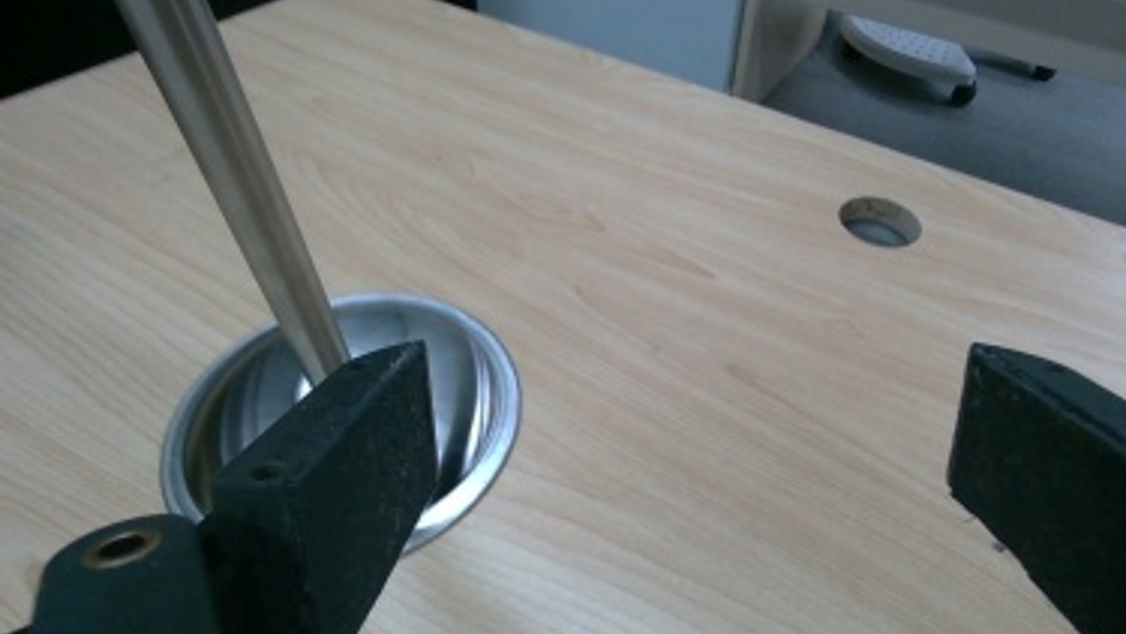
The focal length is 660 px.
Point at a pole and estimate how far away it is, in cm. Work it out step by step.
Location: (223, 154)
Opposite edges: (207, 180), (267, 151)
Apparent size = √((267 - 207)² + (180 - 151)²) = 67 px
True size ≈ 1.8 cm
Depth = focal length × true size / apparent size = 660 × 1.8 / 67 = 17.7 cm
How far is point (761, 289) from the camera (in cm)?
35.2
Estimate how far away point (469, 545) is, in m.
0.249
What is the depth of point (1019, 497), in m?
0.083
